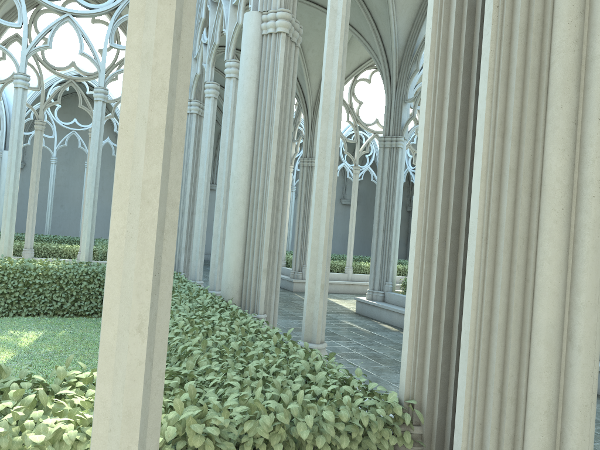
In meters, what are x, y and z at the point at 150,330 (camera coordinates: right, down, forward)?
(-0.45, 0.32, 1.58)

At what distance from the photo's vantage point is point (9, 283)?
7.95 metres

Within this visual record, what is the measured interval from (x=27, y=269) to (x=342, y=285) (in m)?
9.95

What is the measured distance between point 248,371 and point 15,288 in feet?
21.5

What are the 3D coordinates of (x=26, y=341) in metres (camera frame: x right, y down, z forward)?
(-3.41, 1.46, 6.48)

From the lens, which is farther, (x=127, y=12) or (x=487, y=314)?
(x=127, y=12)

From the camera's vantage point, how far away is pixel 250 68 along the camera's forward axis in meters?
5.65

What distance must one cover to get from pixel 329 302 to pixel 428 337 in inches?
445

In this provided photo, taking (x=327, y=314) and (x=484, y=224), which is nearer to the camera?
(x=484, y=224)

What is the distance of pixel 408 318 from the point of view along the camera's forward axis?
99.2 inches

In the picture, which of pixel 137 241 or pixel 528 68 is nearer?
pixel 137 241

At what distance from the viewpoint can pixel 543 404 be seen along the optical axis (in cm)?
203

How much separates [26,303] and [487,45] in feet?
26.3

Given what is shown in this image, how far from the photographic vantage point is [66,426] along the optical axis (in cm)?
190

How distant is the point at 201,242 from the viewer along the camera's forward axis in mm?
8463

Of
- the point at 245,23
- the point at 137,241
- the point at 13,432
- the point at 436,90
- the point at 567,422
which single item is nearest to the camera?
the point at 137,241

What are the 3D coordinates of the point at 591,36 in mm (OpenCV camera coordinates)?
(1149, -743, 2048)

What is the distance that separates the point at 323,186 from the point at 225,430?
8.12 ft

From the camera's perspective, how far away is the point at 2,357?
5.66 metres

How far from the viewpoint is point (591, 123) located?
2020mm

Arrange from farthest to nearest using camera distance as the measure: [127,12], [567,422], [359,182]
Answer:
[359,182]
[127,12]
[567,422]

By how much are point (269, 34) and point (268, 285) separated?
2708 mm

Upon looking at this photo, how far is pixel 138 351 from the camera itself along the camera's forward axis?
155 centimetres
